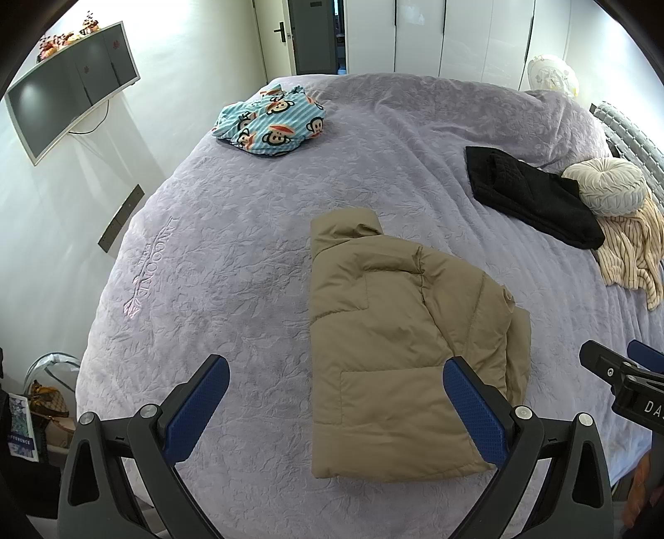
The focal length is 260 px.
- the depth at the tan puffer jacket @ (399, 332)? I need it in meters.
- 0.295 meters
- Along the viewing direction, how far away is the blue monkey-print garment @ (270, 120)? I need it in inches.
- 25.2 inches
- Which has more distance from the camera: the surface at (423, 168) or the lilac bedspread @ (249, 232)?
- the surface at (423, 168)
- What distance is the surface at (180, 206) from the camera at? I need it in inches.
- 22.9 inches
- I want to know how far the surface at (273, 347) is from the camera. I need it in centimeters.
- 40.6 centimeters
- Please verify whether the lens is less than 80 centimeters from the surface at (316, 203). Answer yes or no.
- yes
